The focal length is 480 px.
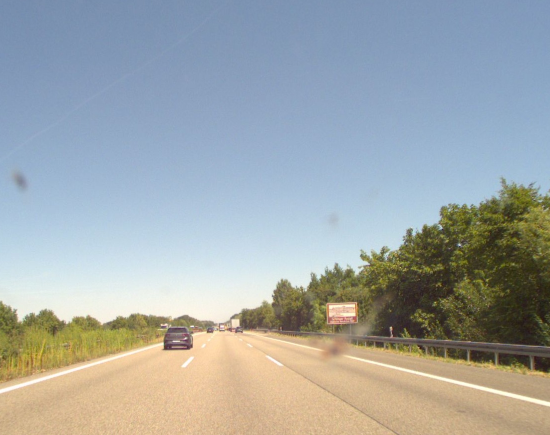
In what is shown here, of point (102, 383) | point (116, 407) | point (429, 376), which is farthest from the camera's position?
point (429, 376)

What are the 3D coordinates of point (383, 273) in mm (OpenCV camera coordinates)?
(7695, 4227, 36600)

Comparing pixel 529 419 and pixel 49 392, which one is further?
pixel 49 392

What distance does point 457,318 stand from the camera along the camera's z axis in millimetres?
29108

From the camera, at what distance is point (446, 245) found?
33.4 m

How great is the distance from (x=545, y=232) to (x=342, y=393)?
13.5 meters

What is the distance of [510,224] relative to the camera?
21.7m

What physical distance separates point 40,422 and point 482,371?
42.8 feet

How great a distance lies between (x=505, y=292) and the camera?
2615cm

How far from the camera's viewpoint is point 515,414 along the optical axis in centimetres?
797

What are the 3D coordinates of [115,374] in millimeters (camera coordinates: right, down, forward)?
(-5186, 4911, 14494)

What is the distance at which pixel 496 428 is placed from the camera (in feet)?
22.4

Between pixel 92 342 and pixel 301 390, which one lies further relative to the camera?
pixel 92 342

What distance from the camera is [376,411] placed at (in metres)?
8.12

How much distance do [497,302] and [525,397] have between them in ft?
55.4

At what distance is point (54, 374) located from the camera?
14.5m

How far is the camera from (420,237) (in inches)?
1486

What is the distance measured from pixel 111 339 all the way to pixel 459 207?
83.0ft

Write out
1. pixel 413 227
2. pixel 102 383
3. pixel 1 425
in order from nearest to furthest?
pixel 1 425
pixel 102 383
pixel 413 227

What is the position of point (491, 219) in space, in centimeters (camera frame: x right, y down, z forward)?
(941, 34, 2331)

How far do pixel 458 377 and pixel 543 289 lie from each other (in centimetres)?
992

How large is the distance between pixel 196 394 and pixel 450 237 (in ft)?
85.5

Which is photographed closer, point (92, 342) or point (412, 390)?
point (412, 390)
